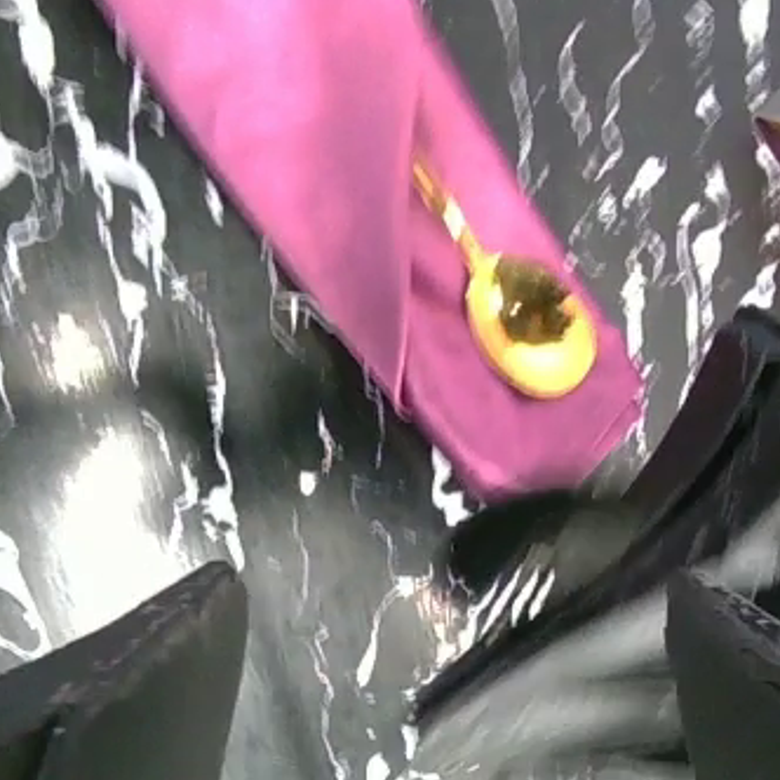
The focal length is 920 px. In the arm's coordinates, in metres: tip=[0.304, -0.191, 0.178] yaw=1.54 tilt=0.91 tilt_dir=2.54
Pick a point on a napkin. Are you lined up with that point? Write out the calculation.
Napkin: at (273, 27)
Where the gripper would land, going straight down: (159, 468)
Offset right in the image ≈ 0.028 m
Offset up in the image ≈ 0.129 m
Image right, in the arm's axes = (cos(yaw), sin(yaw)) = (cos(1.54), sin(1.54)) = (0.031, 1.000)
Image up, in the arm's axes = (-sin(yaw), cos(yaw)) = (-1.000, 0.031)
Move = offset right · image right + offset up · image up = 0.028 · (0.031, 1.000) + 0.129 · (-1.000, 0.031) = (-0.128, 0.032) m
Goal = tip + move = (0.304, -0.191) + (-0.128, 0.032) = (0.176, -0.159) m
Distance to move = √((-0.128)² + 0.032²) = 0.132 m
Lined up (within 0.02 m)? 0.132 ≥ 0.02, so no
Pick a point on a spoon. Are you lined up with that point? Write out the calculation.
Spoon: at (529, 325)
Where the gripper would land, going straight down: (159, 468)
Offset right in the image ≈ 0.124 m
Offset up in the image ≈ 0.046 m
Image right, in the arm's axes = (cos(yaw), sin(yaw)) = (cos(1.54), sin(1.54)) = (0.031, 1.000)
Image up, in the arm's axes = (-sin(yaw), cos(yaw)) = (-1.000, 0.031)
Move = offset right · image right + offset up · image up = 0.124 · (0.031, 1.000) + 0.046 · (-1.000, 0.031) = (-0.042, 0.125) m
Goal = tip + move = (0.304, -0.191) + (-0.042, 0.125) = (0.262, -0.066) m
Distance to move = √((-0.042)² + 0.125²) = 0.132 m
Lined up (within 0.02 m)? 0.132 ≥ 0.02, so no
